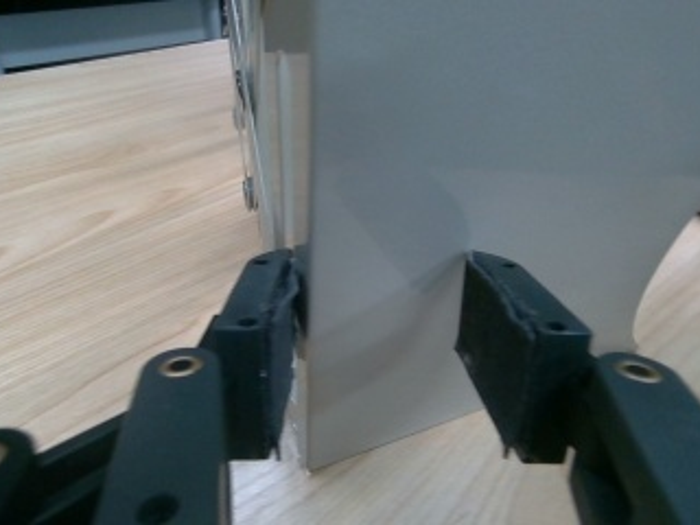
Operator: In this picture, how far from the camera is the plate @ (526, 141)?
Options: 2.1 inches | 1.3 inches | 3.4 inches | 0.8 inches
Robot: 3.4 inches
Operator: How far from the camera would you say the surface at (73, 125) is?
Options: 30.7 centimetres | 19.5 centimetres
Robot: 30.7 centimetres
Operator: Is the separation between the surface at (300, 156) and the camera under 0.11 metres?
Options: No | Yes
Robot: Yes
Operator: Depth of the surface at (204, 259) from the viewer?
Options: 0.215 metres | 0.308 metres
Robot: 0.215 metres
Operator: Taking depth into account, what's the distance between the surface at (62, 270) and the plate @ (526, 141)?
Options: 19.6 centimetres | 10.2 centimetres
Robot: 19.6 centimetres
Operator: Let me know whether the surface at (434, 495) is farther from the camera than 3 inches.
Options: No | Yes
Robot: Yes
